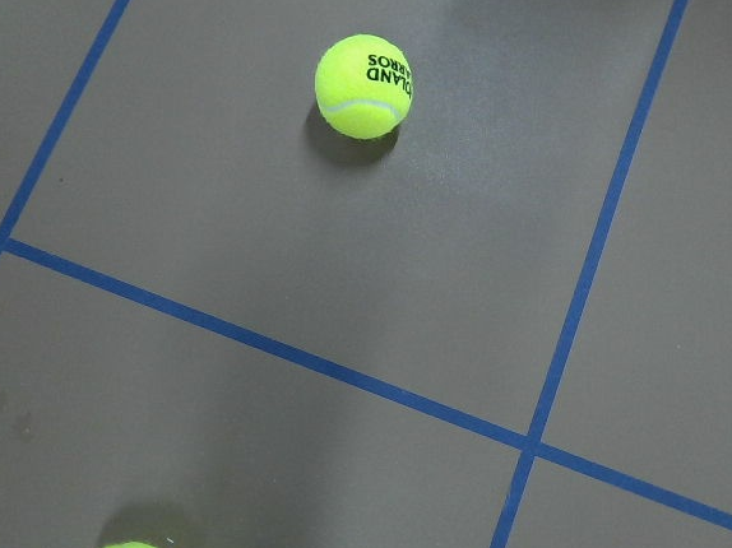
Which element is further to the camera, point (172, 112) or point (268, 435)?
point (172, 112)

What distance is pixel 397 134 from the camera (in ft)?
1.444

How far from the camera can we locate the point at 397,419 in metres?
0.406

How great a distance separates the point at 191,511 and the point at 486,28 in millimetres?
412

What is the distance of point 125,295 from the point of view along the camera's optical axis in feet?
1.362

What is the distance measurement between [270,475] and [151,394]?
100mm

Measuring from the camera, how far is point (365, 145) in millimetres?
438

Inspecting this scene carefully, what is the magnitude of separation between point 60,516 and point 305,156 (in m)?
0.299

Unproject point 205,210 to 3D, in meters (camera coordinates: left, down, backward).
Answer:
(0.116, -0.046, -0.427)

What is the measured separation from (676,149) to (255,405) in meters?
0.363

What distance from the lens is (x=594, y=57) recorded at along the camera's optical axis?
0.454m

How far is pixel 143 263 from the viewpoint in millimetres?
419

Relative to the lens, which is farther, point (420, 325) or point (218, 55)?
point (218, 55)

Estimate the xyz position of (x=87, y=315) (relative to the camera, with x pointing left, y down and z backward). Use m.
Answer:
(0.195, 0.029, -0.412)

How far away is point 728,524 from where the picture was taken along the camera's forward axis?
0.401 m

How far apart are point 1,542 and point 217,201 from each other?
26.9 cm

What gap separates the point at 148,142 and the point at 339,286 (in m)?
0.177

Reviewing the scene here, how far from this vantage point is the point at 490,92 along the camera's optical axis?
447 millimetres

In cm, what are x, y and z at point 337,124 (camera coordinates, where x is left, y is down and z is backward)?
(2.0, -10.2, -40.2)

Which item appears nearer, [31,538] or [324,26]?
[31,538]

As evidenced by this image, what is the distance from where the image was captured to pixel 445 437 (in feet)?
1.330
